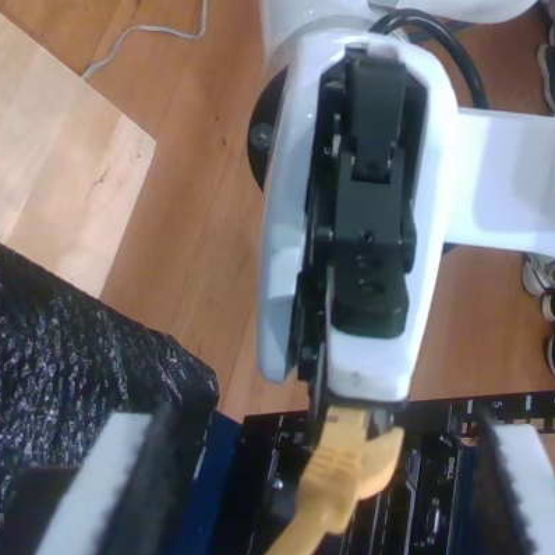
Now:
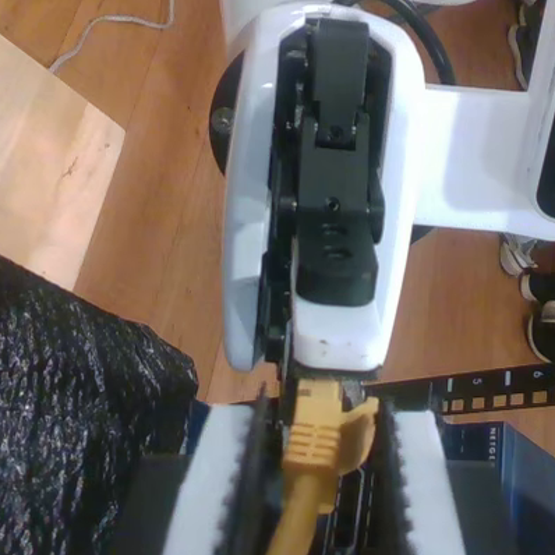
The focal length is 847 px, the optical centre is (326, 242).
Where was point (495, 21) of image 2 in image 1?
[526, 40]
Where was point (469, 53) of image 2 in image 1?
[497, 72]
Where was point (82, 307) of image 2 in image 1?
[109, 315]
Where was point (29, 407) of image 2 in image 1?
[54, 412]
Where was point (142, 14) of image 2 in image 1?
[175, 24]
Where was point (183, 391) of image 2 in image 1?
[204, 401]
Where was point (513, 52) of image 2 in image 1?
[542, 71]
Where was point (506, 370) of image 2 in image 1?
[527, 394]
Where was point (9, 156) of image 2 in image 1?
[42, 164]
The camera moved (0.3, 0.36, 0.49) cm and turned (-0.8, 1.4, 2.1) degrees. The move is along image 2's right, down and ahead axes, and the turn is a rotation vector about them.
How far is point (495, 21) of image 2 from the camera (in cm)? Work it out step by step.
In image 1: (526, 40)
Lens distortion: small
Corrected for the turn = (526, 40) rotated by (0.8, -1.4, -2.1) degrees = (497, 22)
Shift in x = 497 - 495 = 2 px, too small to triangulate
Depth by eye: about 327.3 cm
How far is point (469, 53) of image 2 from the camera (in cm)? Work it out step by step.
In image 1: (497, 72)
Lens distortion: small
Corrected for the turn = (497, 72) rotated by (0.8, -1.4, -2.1) degrees = (470, 55)
Shift in y = 55 - 53 = 2 px, too small to triangulate
Depth by eye: about 303.5 cm
